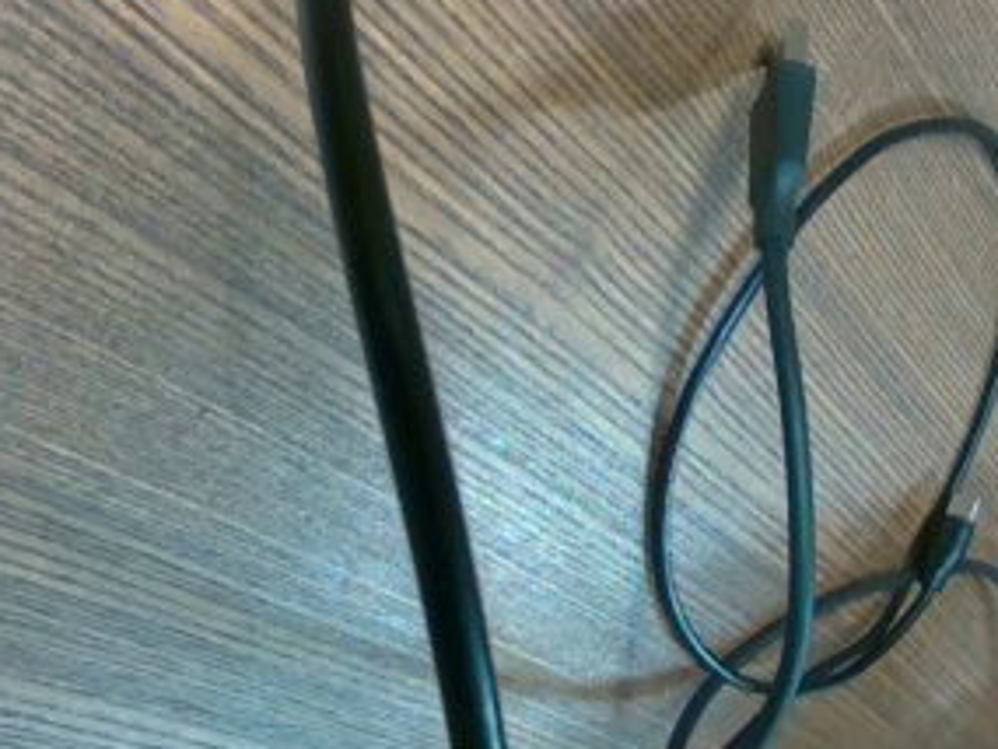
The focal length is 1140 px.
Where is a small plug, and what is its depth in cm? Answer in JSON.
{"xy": [789, 75], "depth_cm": 22.1}
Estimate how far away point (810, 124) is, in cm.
22.9
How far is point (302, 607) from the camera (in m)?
0.20
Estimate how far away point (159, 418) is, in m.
0.17
